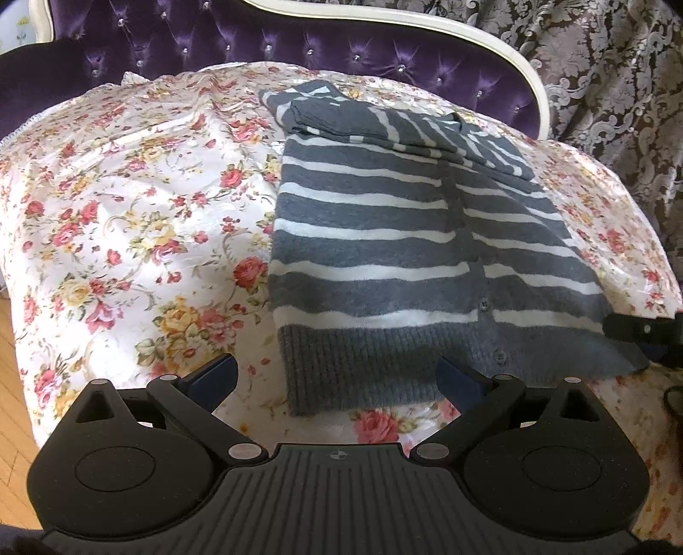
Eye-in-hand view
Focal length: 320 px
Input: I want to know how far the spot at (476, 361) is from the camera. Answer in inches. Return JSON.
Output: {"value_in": 6.4}
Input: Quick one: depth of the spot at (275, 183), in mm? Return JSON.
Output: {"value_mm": 249}
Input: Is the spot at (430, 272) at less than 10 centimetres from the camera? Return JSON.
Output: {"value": false}
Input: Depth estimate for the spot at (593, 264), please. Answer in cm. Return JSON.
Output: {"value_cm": 27.9}
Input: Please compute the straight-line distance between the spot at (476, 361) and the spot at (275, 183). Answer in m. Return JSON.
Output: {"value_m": 0.199}
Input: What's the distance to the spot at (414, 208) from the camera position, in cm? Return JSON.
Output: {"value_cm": 24.9}
